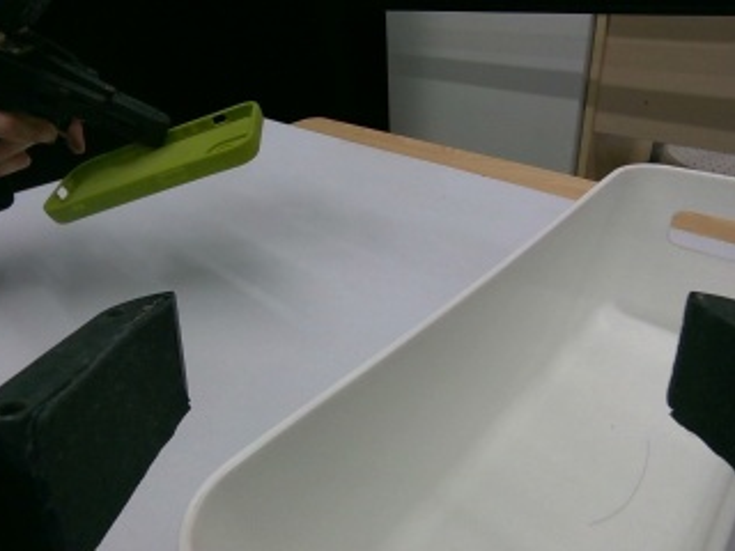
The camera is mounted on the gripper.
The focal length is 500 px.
At what distance from the camera does the point at (x=469, y=166) appear, in m? Round it. Format: JSON
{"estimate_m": 0.58}
More than 0.6 metres between the camera and the point at (x=373, y=347)? Format: JSON
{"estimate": false}
From the camera, how far is the point at (x=315, y=219), in m? Round it. Format: JSON
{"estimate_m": 0.46}
Need to know the nearer one: the point at (x=141, y=226) or the point at (x=432, y=285). Format: JSON
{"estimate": "point at (x=432, y=285)"}
